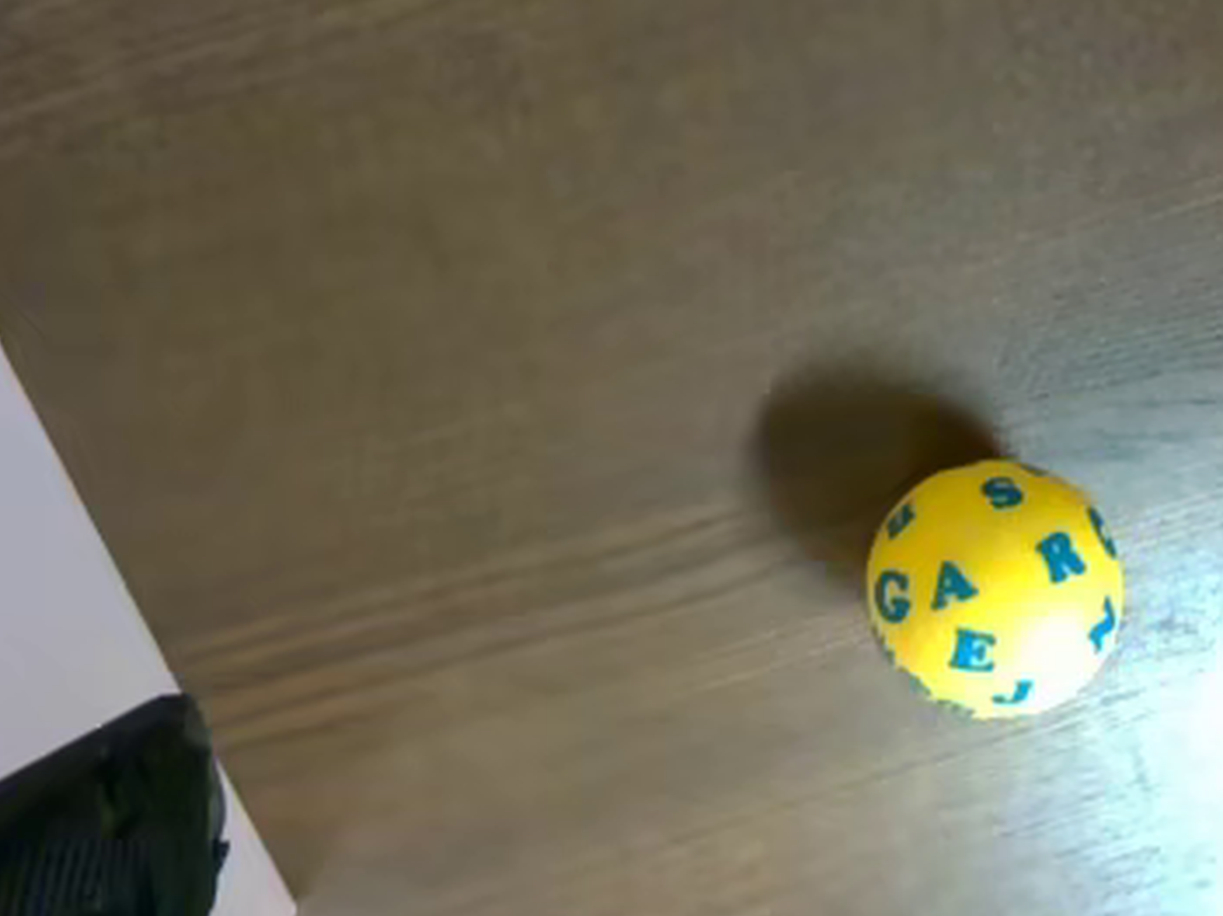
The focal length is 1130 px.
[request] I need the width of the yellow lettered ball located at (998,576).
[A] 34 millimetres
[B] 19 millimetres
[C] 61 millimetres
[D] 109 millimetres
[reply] [C]
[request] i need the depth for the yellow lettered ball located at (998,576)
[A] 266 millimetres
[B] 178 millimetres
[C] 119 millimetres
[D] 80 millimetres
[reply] [A]
